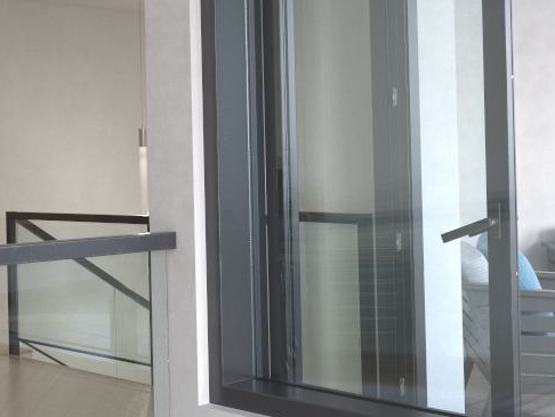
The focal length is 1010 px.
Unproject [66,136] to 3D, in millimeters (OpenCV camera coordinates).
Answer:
(-1793, -611, 8502)

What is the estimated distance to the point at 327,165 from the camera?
281cm

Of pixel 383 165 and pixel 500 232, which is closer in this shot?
pixel 500 232

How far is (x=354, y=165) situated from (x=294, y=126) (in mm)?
239

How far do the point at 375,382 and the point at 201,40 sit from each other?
1.08 metres

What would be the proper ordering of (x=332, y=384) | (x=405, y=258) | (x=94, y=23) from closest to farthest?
1. (x=405, y=258)
2. (x=332, y=384)
3. (x=94, y=23)

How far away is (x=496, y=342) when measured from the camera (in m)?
2.48

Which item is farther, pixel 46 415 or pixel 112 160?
pixel 112 160

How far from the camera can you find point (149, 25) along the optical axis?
3.02 metres

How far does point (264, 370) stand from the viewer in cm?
300

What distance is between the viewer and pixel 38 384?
2.65 meters

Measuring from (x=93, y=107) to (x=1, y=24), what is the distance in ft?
3.68

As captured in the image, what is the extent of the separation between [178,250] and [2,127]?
5.47m

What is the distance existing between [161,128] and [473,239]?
3.30 ft

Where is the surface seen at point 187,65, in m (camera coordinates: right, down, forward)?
(-0.26, -0.41, 2.91)

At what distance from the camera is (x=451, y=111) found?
8.31ft

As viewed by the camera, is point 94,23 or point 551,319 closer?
point 551,319

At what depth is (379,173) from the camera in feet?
8.82

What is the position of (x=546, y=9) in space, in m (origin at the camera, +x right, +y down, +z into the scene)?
(0.61, -0.46, 2.35)

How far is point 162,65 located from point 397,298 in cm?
98

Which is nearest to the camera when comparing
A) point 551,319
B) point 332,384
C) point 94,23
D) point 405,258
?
point 551,319

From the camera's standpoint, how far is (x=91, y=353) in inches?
110

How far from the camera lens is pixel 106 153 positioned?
348 inches
